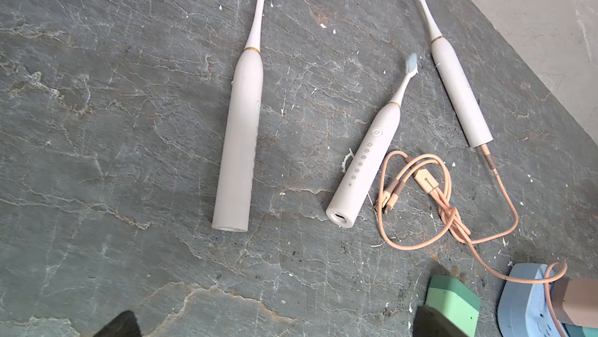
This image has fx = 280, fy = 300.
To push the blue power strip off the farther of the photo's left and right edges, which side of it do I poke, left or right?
Right.

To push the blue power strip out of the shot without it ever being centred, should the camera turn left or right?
Left.

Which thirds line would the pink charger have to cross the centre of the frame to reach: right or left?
Left.

